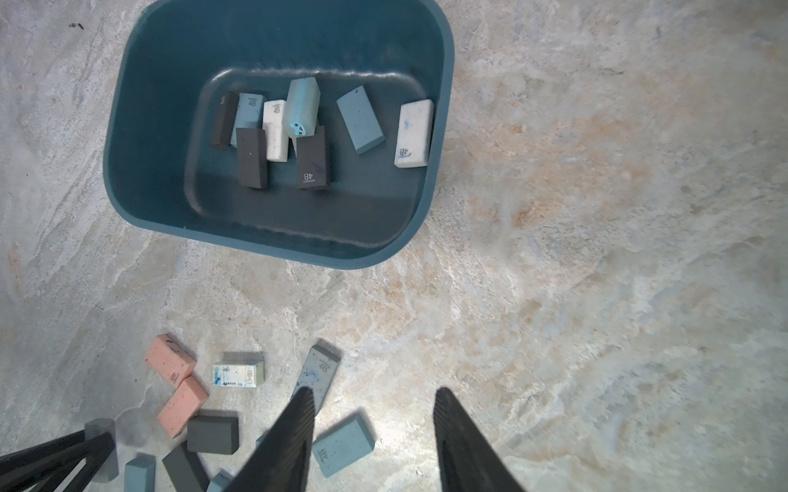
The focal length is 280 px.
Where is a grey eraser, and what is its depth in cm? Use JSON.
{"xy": [211, 436], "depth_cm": 23.3}
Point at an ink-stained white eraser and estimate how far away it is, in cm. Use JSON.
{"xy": [231, 374], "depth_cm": 23.0}
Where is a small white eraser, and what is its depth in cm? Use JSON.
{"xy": [414, 135], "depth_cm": 20.6}
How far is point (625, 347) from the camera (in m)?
0.182
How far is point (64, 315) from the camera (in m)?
0.291
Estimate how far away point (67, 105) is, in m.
0.313
